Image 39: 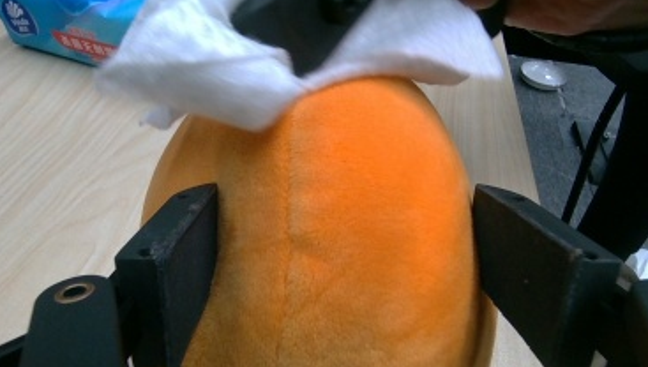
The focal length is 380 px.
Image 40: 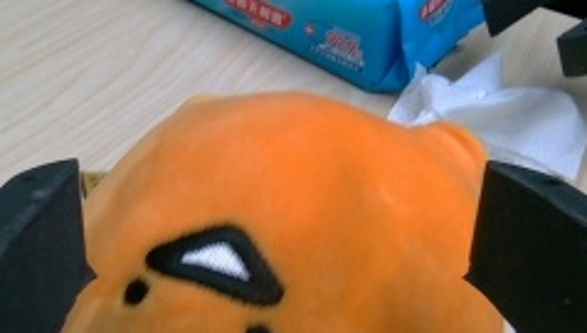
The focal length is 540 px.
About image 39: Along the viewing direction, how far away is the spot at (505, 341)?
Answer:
17.1 centimeters.
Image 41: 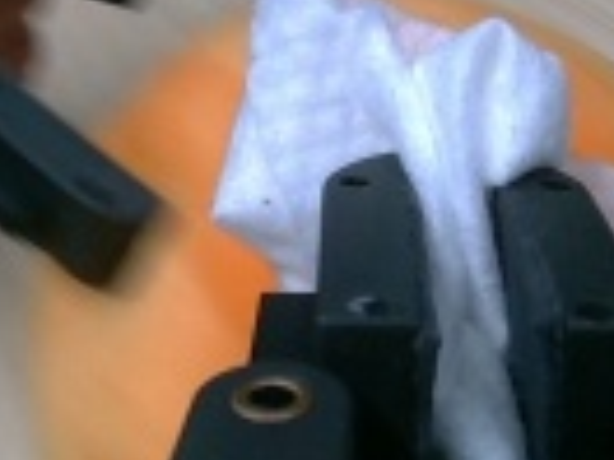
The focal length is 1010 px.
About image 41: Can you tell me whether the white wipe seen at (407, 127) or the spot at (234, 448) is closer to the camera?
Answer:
It's the spot at (234, 448).
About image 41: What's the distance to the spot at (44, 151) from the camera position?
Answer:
About 14.1 centimeters from the camera.
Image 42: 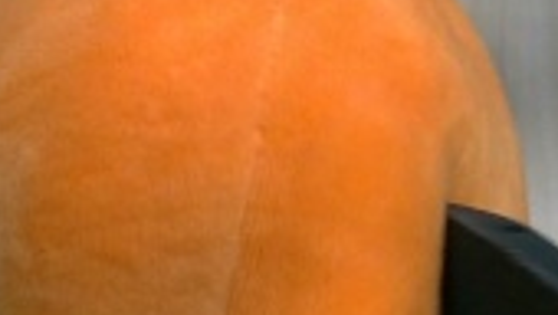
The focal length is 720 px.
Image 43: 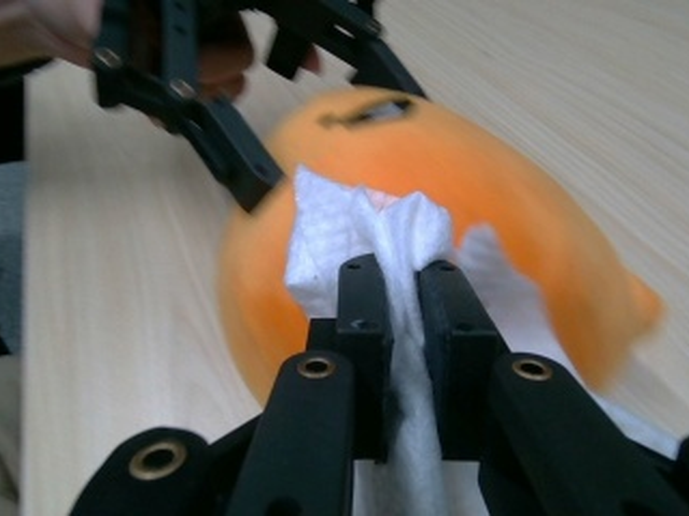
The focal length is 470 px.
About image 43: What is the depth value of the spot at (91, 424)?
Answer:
18.8 centimeters or so.
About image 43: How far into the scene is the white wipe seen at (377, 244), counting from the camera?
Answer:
9.9 centimeters, roughly.
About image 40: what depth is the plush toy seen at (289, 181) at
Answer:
Its depth is about 11.9 centimeters.
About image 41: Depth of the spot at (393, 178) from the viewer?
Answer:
Around 9.9 centimeters.
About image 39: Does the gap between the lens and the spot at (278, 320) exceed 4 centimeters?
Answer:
Yes.
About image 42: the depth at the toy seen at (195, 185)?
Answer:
Roughly 7.5 centimeters from the viewpoint.
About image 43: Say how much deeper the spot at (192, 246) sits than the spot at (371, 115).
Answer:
Estimated 8.9 centimeters.
